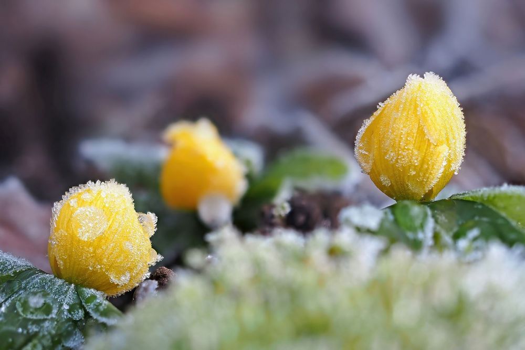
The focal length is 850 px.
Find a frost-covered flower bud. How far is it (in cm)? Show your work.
Position in the image: (413, 139)
Endpoints: (389, 196), (440, 78)
Size in the image = √((440 - 389)² + (196 - 78)²) = 129 px
Physical size ≈ 1.9 cm
Depth = focal length · physical size / size in the image = 850 · 1.9 / 129 = 12.5 cm
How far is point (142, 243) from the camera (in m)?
0.13
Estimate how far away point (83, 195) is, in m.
0.13
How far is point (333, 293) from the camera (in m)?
0.09
